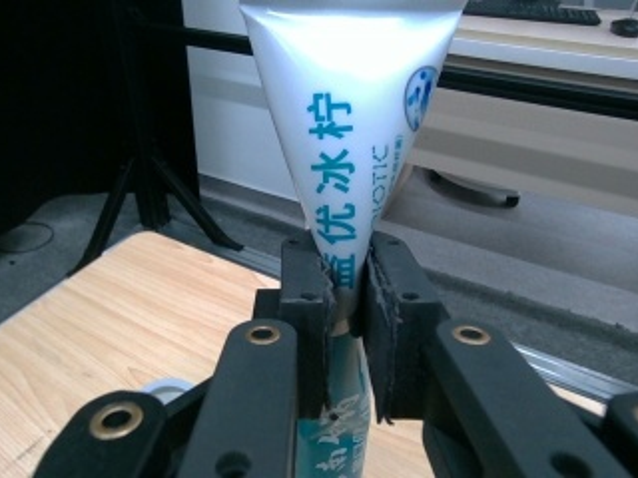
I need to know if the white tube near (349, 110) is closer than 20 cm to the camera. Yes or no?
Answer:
yes
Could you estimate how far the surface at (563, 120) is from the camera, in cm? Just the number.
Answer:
117
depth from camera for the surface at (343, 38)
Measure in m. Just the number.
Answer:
0.07
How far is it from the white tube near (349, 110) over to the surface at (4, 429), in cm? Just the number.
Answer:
43
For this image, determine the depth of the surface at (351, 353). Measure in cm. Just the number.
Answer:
10
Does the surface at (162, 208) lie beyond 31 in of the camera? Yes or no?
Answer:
yes
